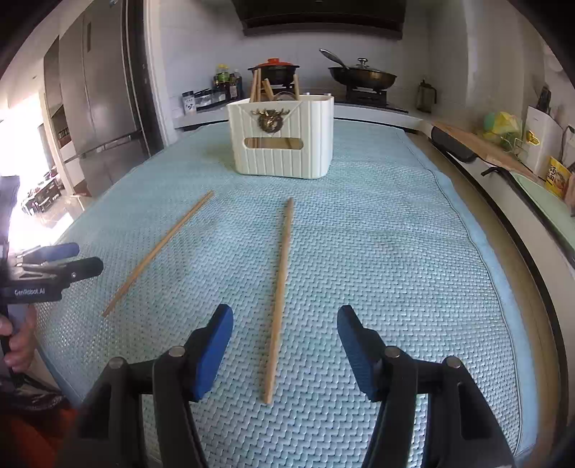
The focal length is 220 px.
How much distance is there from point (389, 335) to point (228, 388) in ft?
0.41

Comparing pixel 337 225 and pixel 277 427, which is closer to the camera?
pixel 277 427

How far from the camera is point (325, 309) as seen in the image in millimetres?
171

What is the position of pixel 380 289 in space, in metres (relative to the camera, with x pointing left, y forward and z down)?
(-0.085, 0.181, 0.035)

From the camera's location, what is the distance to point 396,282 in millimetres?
184

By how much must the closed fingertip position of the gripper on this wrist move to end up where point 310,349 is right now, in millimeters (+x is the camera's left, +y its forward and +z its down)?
(-18, 18, 35)

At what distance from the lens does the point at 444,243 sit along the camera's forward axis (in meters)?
0.21

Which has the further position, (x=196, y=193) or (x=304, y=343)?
(x=196, y=193)

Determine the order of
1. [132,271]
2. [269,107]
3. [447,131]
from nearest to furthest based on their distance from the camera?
[132,271]
[269,107]
[447,131]

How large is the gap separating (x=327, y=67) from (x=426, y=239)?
1.25 meters

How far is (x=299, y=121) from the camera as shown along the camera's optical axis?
271 millimetres

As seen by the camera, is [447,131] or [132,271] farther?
[447,131]

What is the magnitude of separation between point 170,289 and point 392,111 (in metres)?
0.87

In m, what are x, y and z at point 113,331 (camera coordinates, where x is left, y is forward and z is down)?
(0.161, 0.152, 0.078)

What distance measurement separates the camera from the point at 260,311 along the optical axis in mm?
173

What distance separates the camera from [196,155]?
18.76 inches

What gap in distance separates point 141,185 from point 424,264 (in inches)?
20.23

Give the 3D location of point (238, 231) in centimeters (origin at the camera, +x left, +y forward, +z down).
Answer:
(5.2, 24.7, -2.0)

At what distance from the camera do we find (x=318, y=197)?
285mm

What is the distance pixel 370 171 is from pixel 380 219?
0.470 feet

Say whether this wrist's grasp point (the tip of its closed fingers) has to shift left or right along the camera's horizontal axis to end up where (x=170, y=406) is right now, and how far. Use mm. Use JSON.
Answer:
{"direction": "left", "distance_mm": 34}

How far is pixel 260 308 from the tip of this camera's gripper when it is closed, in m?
0.05

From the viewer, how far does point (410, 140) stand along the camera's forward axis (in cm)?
52.9

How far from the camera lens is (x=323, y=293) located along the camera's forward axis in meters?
0.18

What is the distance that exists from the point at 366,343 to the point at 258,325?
4.01 inches

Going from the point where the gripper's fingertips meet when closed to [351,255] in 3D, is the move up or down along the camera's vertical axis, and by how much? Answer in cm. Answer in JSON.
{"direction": "up", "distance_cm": 3.0}

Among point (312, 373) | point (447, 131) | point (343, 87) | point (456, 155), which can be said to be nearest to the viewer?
point (312, 373)
